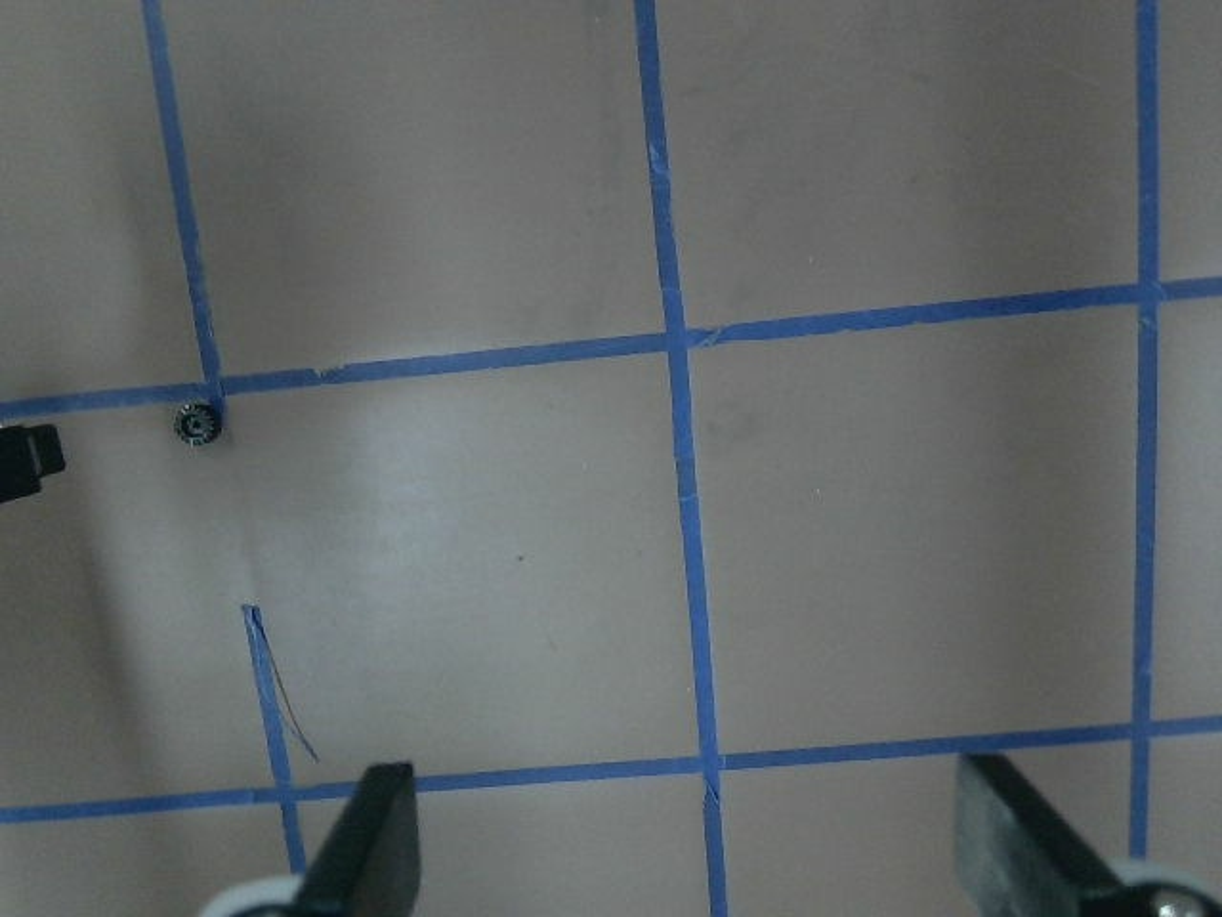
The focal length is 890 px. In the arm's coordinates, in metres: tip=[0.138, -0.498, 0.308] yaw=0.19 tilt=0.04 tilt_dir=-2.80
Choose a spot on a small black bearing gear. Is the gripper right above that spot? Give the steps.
Small black bearing gear: at (197, 421)
Spot straight below the gripper: (662, 497)
Gap right in the image: about -0.244 m
Gap up in the image: about 0.047 m
Image right, in the arm's axes = (cos(yaw), sin(yaw)) = (cos(0.19), sin(0.19)) = (0.982, 0.189)
Image up, in the arm's axes = (-sin(yaw), cos(yaw)) = (-0.189, 0.982)
Move = gap right * image right + gap up * image up = -0.244 * (0.982, 0.189) + 0.047 * (-0.189, 0.982) = (-0.248, 0.000) m
Target = tip + move = (0.138, -0.498) + (-0.248, 0.000) = (-0.110, -0.498) m
Distance to move = sqrt((-0.248)^2 + 0.000^2) = 0.248 m
Lined up (within 0.02 m)? 0.248 >= 0.02, so no
